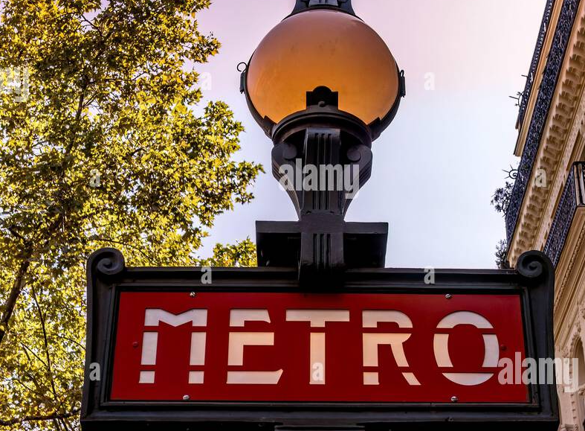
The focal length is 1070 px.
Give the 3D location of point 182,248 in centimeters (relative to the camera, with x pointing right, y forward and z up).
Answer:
(-210, 2045, -64)

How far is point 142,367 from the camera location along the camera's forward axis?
3.04 meters

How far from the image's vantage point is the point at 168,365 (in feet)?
9.97

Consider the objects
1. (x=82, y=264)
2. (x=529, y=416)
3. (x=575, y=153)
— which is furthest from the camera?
(x=575, y=153)

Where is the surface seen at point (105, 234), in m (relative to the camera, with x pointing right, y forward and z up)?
(-3.42, 19.65, -0.34)

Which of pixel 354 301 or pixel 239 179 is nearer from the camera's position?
pixel 354 301

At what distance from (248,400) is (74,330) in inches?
678

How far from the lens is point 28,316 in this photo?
65.6 feet

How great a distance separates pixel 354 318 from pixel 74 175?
55.9 ft

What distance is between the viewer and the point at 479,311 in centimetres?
310

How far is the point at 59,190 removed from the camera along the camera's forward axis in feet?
63.9

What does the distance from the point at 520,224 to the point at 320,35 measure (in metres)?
27.4

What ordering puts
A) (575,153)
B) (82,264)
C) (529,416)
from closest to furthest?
1. (529,416)
2. (82,264)
3. (575,153)

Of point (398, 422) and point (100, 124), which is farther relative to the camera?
point (100, 124)

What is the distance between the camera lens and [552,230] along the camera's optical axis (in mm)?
27126

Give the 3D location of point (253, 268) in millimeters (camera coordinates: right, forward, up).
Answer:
(-112, 3051, -150)

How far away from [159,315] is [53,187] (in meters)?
16.9

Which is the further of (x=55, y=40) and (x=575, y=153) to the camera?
(x=575, y=153)

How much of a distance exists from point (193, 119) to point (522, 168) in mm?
12239

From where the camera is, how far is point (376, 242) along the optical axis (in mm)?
3171

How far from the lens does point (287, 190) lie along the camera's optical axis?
11.1 feet

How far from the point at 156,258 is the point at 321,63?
54.6ft

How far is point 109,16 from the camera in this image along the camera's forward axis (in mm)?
22077
